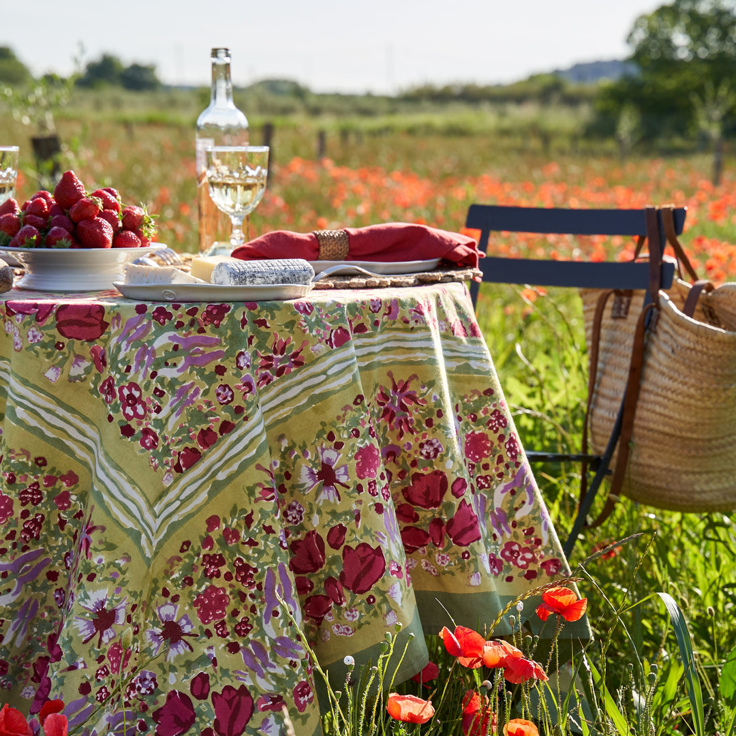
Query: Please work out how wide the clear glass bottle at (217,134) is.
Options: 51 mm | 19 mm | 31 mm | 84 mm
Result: 84 mm
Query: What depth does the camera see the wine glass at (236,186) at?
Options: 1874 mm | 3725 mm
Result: 1874 mm
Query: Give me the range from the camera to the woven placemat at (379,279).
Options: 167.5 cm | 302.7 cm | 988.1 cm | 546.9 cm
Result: 167.5 cm
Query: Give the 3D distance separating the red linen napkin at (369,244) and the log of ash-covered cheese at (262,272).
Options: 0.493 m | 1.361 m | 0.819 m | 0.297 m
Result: 0.297 m
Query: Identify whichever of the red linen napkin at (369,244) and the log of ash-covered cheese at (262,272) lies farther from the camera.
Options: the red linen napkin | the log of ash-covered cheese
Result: the red linen napkin
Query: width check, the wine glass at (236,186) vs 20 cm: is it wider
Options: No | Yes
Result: No
